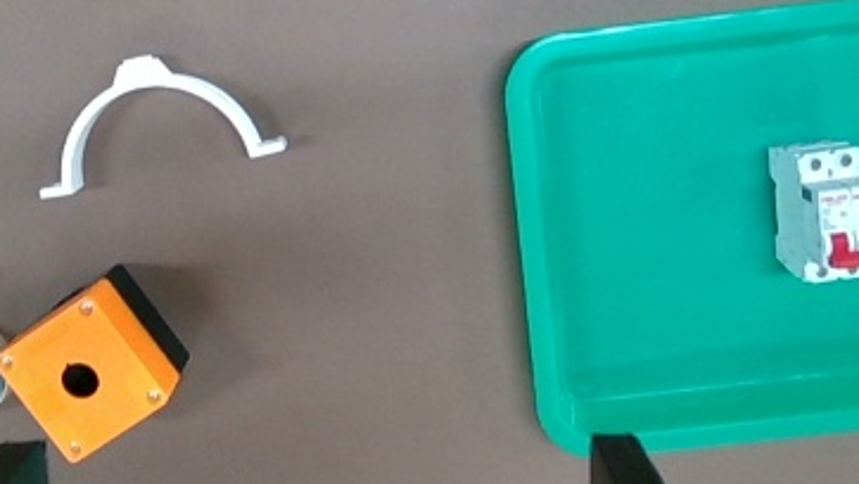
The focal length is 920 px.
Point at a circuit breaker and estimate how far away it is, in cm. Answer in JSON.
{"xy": [831, 209], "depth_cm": 50.0}
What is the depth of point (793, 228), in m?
0.537
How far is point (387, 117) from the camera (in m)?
0.562
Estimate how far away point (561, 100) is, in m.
0.557
